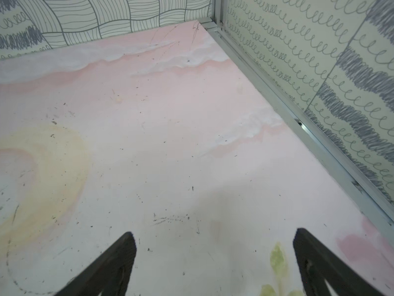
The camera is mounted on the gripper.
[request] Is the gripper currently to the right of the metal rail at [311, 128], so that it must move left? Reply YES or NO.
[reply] NO
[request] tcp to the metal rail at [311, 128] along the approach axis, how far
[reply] 211 millimetres
